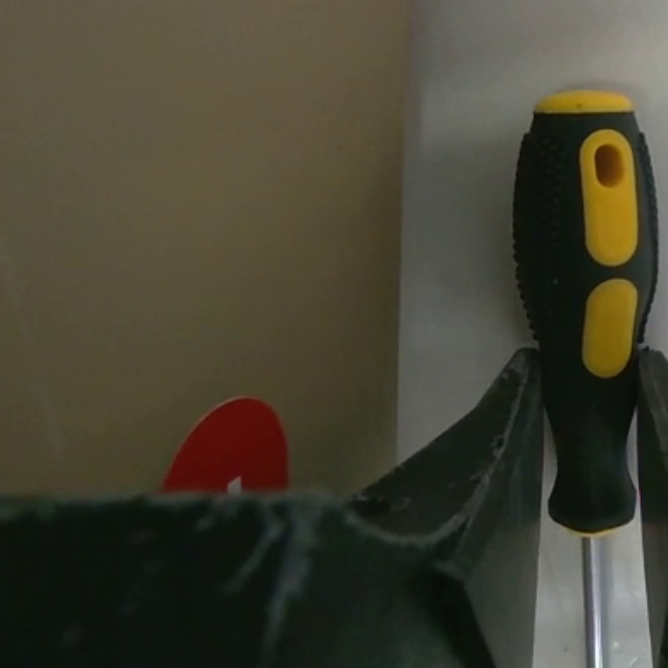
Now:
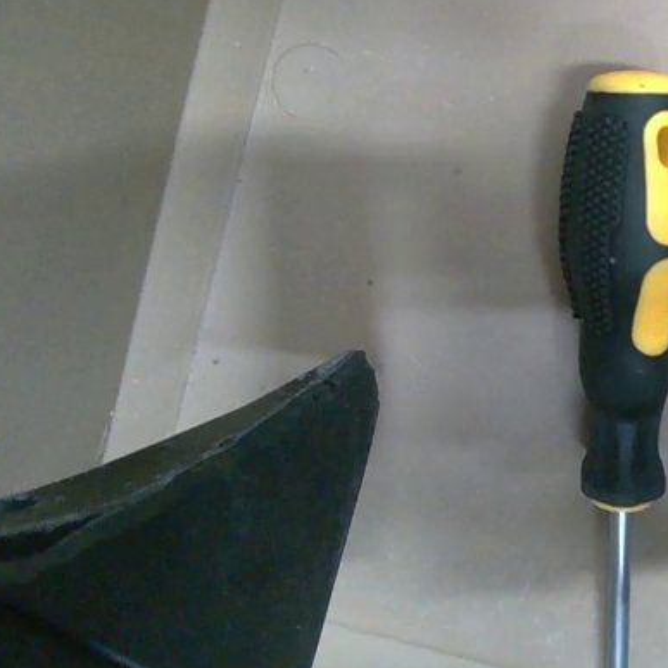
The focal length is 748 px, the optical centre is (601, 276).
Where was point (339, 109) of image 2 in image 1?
out of view
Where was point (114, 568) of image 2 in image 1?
on the gripper
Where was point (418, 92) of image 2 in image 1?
out of view
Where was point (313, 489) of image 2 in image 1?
on the gripper
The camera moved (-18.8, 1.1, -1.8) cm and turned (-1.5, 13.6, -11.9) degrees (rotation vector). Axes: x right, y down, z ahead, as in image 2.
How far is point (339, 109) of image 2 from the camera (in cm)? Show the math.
Same point in image 1: out of view, so can't triangulate
Estimated depth ≈ 14.6 cm
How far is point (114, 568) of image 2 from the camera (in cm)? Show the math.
Same point in image 1: it moves with the camera, so can't triangulate
Estimated depth ≈ 6.9 cm
